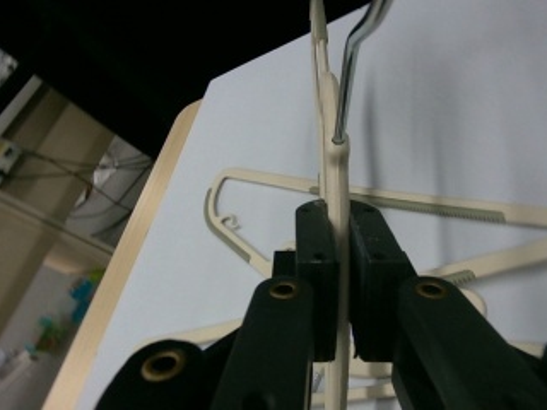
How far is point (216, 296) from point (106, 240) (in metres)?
1.887

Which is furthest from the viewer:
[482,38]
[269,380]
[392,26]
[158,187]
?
[158,187]

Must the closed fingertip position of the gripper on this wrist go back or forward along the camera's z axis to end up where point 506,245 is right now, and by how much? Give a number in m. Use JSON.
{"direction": "forward", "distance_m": 0.086}

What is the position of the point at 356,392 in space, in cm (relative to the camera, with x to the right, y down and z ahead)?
(4.7, 10.6, 20.6)

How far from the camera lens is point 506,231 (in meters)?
0.202

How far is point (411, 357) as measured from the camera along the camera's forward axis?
6.5 centimetres

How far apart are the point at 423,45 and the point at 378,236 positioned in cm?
30.9

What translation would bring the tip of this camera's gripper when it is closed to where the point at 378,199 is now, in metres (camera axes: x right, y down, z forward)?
(0.058, -0.012, 0.154)

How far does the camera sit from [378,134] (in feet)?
0.997

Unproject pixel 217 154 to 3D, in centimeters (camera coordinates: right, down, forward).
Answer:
(-6.4, -5.9, 44.3)

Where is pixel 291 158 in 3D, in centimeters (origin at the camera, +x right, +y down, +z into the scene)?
(1.8, -4.5, 35.7)

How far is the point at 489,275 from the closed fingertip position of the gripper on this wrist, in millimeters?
134

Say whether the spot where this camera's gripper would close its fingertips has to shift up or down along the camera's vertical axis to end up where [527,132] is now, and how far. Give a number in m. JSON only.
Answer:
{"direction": "up", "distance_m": 0.054}

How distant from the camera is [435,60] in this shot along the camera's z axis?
0.308m

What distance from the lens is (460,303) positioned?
6.2cm

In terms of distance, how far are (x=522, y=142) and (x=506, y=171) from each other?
2.3cm

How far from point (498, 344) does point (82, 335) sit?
49.9cm

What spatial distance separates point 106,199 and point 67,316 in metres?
0.718

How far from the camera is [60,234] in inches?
63.36

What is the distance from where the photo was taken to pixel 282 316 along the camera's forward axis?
63 millimetres

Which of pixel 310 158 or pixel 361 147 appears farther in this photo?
pixel 310 158

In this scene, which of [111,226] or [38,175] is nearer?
[38,175]

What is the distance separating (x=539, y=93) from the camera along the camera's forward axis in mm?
234

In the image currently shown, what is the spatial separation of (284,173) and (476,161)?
0.169 m

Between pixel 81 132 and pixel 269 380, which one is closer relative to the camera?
pixel 269 380

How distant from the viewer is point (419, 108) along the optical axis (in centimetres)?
29.1

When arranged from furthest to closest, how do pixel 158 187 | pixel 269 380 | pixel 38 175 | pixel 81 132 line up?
1. pixel 81 132
2. pixel 38 175
3. pixel 158 187
4. pixel 269 380
